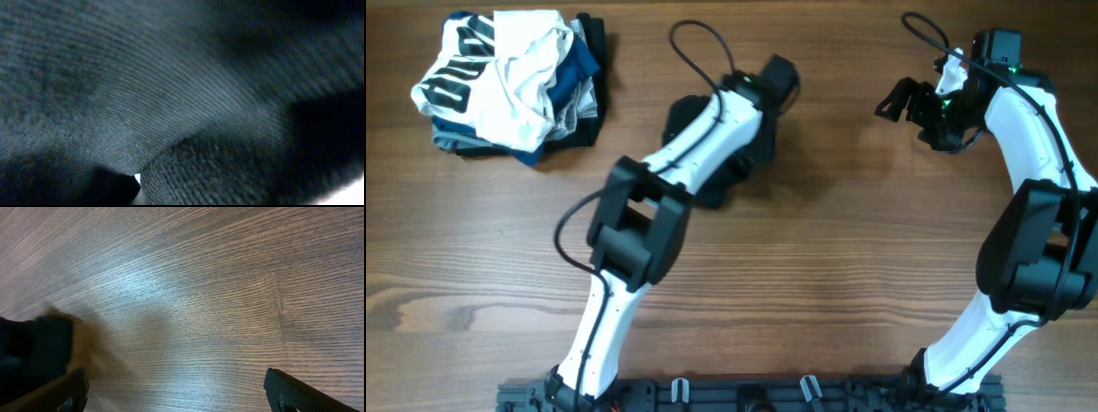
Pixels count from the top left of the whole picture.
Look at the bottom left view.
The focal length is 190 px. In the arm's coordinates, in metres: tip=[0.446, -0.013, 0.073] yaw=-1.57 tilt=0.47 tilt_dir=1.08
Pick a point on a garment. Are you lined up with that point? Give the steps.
Garment: pixel (28, 349)
Spot straight below the gripper: (218, 330)
Error right in the image ≈ -0.238 m
Error up in the image ≈ -0.048 m
Image right, in the arm's axes = (cos(yaw), sin(yaw)) = (cos(-1.57), sin(-1.57)) = (0.001, -1.000)
Image up, in the arm's axes = (-sin(yaw), cos(yaw)) = (1.000, 0.001)
Move = error right × image right + error up × image up = -0.238 × (0.001, -1.000) + (-0.048) × (1.000, 0.001) = (-0.048, 0.238) m
New position = tip + move = (0.446, -0.013) + (-0.048, 0.238) = (0.398, 0.225) m
Distance to move = √((-0.048)² + 0.238²) = 0.243 m
Lined up (within 0.02 m)? 0.243 ≥ 0.02, so no
